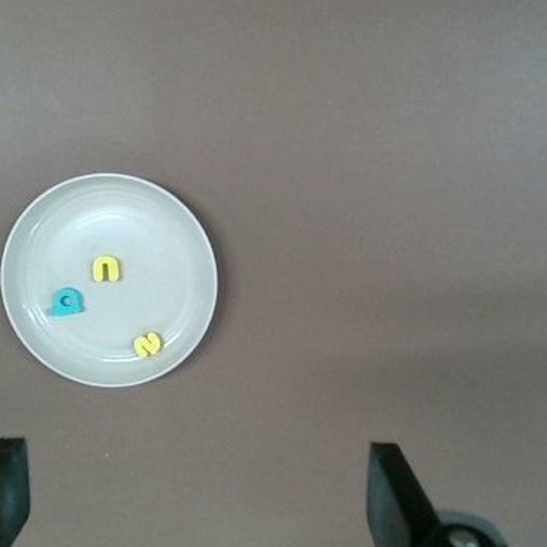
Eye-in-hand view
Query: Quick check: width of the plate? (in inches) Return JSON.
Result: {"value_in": 7.8}
